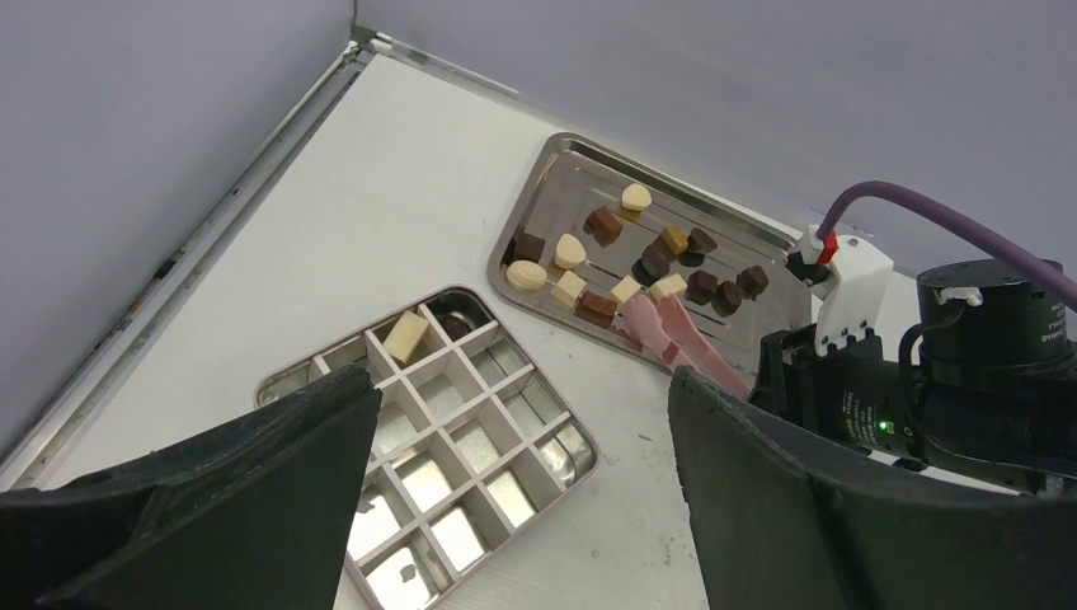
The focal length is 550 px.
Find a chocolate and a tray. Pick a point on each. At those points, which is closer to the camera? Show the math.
Chocolate: at (603, 228), depth ≈ 59.0 cm
Tray: at (484, 451), depth ≈ 41.4 cm
Compare the depths: 41.4 < 59.0
Closer: tray
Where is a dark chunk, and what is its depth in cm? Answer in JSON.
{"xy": [701, 292], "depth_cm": 58.5}
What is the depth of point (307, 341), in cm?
44.1
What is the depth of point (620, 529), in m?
0.433
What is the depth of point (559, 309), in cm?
52.1
